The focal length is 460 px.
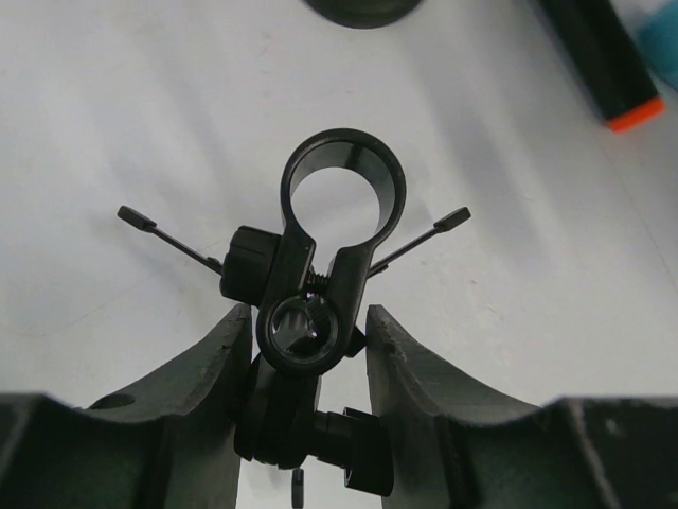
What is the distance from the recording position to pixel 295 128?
0.32 meters

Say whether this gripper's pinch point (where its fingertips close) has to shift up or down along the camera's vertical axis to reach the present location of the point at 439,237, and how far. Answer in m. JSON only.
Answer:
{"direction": "up", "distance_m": 0.031}

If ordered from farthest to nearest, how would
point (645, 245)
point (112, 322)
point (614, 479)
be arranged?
point (645, 245) → point (112, 322) → point (614, 479)

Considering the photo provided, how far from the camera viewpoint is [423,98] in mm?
325

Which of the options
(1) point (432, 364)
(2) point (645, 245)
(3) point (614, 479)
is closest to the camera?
(3) point (614, 479)

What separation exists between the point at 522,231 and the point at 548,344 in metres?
0.08

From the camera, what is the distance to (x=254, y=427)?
0.340 feet

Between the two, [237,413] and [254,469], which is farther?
[254,469]

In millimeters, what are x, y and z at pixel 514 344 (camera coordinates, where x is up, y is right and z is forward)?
(-63, 123, 327)

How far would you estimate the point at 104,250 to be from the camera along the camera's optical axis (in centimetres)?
30.3

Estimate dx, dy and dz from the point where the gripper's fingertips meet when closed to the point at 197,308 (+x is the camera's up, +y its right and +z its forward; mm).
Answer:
(-17, -88, 159)

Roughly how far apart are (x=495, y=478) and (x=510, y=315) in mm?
299

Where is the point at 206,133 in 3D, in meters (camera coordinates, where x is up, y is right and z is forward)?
(0.084, -0.092, 0.311)

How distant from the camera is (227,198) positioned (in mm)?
311

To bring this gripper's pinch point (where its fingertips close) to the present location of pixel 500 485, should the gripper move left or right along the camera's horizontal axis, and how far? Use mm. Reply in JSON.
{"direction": "right", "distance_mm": 25}

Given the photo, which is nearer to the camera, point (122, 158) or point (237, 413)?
point (237, 413)

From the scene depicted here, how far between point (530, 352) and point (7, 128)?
39.5cm

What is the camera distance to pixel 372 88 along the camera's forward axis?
12.67 inches

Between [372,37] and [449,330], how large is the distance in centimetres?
21.3

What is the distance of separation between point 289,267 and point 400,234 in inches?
8.83

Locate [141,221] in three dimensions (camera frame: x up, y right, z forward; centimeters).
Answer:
(2.3, -13.5, 30.4)

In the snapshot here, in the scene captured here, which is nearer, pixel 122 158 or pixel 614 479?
pixel 614 479

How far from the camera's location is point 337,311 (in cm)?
10.6

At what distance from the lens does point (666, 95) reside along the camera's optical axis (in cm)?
34.0

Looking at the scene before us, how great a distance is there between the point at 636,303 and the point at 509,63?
0.20 m

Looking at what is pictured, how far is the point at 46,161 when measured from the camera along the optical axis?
0.987ft

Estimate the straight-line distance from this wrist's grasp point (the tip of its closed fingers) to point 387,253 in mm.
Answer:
177
